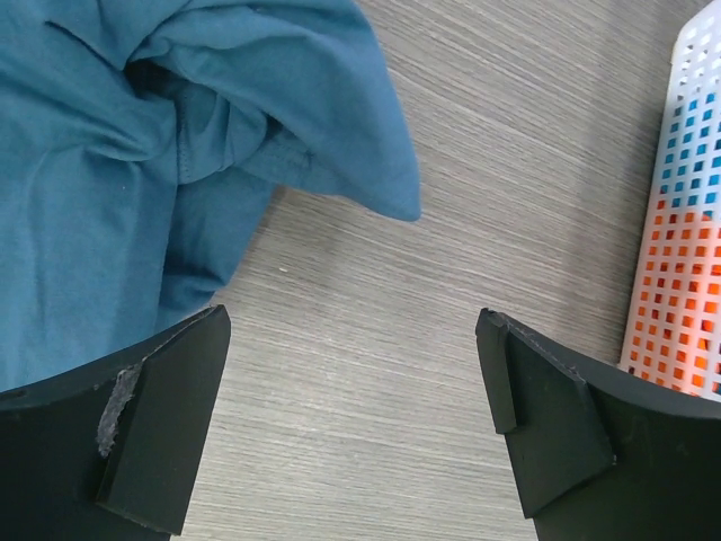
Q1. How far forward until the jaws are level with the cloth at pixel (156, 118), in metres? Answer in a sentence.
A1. Ignoring sideways offset, the cloth at pixel (156, 118) is ahead of the fingertips along the tool axis by 0.079 m.

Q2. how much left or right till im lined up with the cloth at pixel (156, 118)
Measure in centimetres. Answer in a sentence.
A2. I need to move sideways to line up with the cloth at pixel (156, 118), and the move is 8.1 cm left.

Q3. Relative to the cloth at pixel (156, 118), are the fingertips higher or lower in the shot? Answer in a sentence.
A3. The fingertips are lower in the shot.

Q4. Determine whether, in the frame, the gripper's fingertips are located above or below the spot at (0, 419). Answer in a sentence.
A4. The gripper's fingertips appear above the spot at (0, 419) in the frame.

